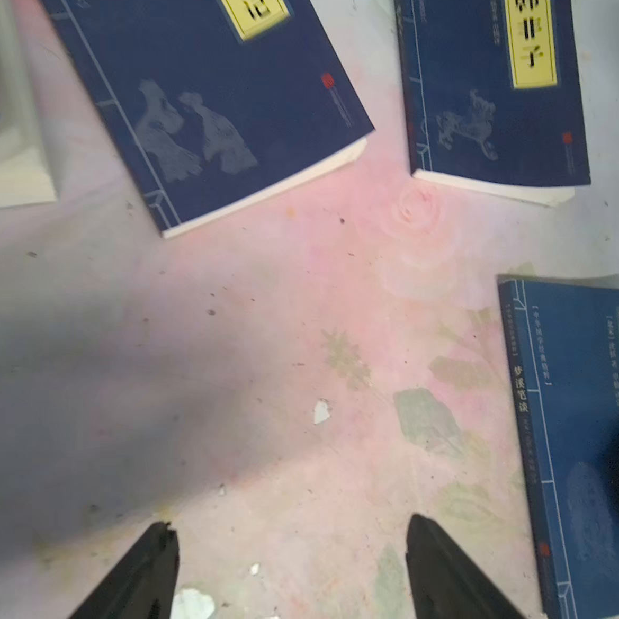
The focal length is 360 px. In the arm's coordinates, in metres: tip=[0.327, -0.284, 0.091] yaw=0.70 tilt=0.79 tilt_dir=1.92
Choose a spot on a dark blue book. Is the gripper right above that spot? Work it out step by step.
Dark blue book: pixel (484, 37)
Spot straight below the gripper: (240, 484)
Gap right in the picture ≈ 0.167 m
Gap up in the picture ≈ 0.279 m
Picture right, in the arm's axes = (cos(yaw), sin(yaw)) = (cos(0.70), sin(0.70)) = (0.765, 0.644)
Picture up, in the arm's axes = (-sin(yaw), cos(yaw)) = (-0.644, 0.765)
Move = gap right × picture right + gap up × picture up = 0.167 × (0.765, 0.644) + 0.279 × (-0.644, 0.765) = (-0.052, 0.321) m
New position = tip + move = (0.327, -0.284) + (-0.052, 0.321) = (0.275, 0.037) m
Length of the move = √((-0.052)² + 0.321²) = 0.325 m
Lined up (within 0.02 m)? 0.325 ≥ 0.02, so no
